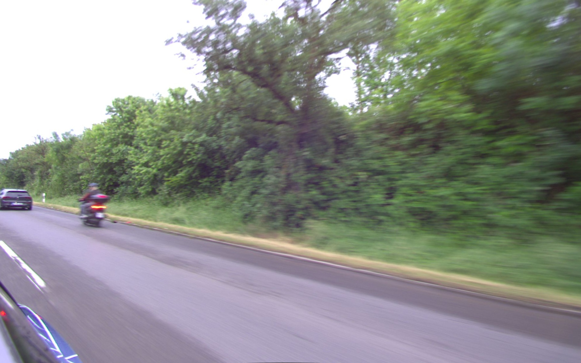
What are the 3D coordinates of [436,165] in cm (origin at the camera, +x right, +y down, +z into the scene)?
(435, -43, 874)

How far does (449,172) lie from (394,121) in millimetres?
3744

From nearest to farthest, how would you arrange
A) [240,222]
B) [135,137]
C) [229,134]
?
1. [240,222]
2. [229,134]
3. [135,137]

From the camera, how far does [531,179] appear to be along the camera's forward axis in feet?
24.0

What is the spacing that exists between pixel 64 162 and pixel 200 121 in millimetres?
28355

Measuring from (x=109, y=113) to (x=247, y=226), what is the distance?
67.5 feet

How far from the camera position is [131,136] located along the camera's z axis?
977 inches

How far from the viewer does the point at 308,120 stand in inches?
390

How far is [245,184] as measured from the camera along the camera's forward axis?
48.5ft

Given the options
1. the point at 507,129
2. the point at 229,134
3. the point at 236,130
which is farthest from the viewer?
the point at 229,134

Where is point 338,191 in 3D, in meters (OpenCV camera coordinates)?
(1.81, 0.38, 10.32)

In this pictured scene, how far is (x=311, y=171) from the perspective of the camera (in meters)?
11.1

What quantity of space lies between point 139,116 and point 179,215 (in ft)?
41.7

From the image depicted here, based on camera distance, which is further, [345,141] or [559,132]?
[345,141]

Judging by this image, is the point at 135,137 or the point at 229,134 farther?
the point at 135,137

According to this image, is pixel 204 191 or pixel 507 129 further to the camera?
pixel 204 191

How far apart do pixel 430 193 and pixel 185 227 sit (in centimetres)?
962

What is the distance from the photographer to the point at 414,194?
30.1 feet

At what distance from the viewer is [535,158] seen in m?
8.91

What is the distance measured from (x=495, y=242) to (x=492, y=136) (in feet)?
11.2

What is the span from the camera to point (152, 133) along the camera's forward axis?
65.6 ft

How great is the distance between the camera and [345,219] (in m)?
9.77

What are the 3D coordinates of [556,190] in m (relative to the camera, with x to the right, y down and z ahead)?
(6.87, 0.23, 7.66)
